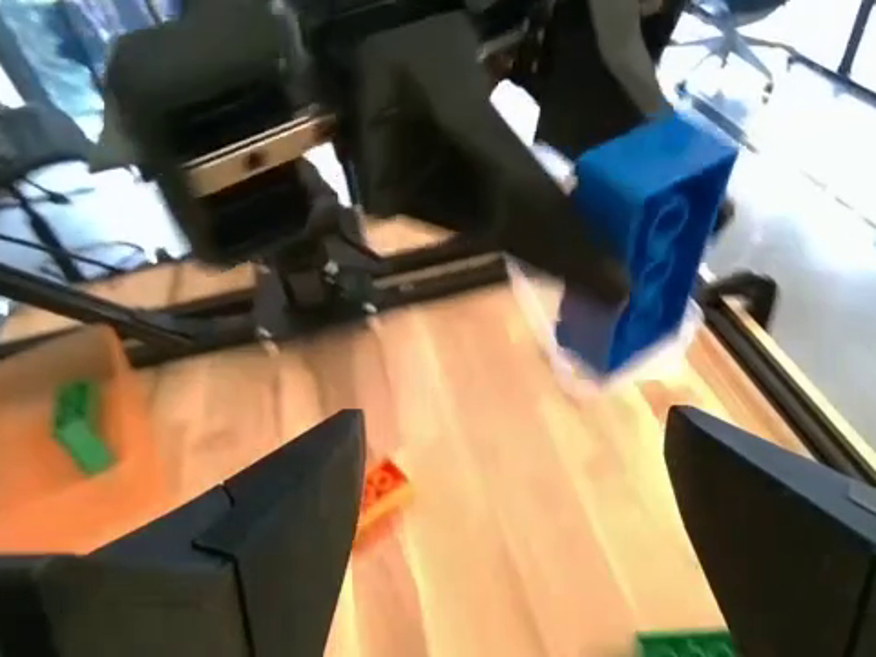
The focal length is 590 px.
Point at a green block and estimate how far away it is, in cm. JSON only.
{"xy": [79, 395], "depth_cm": 53.7}
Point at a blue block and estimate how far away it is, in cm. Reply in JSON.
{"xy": [656, 174], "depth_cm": 14.3}
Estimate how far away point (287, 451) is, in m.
0.086
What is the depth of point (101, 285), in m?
0.698
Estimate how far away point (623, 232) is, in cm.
14.7
